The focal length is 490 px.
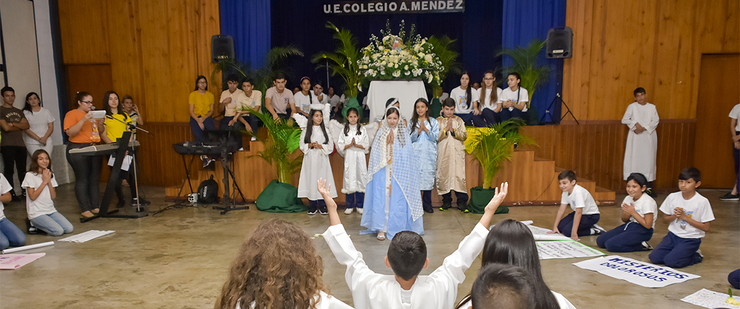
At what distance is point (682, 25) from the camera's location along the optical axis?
7062 mm

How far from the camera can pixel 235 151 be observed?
637 centimetres

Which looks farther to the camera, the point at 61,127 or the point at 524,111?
the point at 61,127

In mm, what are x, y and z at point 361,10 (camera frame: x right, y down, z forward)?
(-154, -2471, 8422)

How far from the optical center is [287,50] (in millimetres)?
7977

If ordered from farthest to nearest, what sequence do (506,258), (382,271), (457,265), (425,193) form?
(425,193) > (382,271) > (457,265) > (506,258)

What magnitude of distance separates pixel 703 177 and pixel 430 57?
4.55 metres

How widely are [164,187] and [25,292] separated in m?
4.59

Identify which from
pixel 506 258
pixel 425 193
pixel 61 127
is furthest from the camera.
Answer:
pixel 61 127

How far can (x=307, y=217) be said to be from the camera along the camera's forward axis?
5844 mm

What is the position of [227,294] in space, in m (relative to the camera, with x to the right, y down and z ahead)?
(-0.43, 0.42, 1.49)

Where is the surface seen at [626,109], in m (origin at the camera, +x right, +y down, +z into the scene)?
(3.74, -0.65, 7.16)

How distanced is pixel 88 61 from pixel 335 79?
13.8 feet

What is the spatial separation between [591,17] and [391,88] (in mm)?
3193

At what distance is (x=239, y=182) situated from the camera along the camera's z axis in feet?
21.6

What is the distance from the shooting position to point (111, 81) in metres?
8.45

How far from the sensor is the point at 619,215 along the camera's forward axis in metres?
5.79

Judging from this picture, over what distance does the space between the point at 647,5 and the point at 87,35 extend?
8840 mm

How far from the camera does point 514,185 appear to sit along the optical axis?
631 cm

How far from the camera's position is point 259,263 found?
4.90 ft

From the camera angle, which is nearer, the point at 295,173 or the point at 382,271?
the point at 382,271

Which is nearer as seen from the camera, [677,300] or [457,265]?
[457,265]

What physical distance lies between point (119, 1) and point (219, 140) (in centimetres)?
363
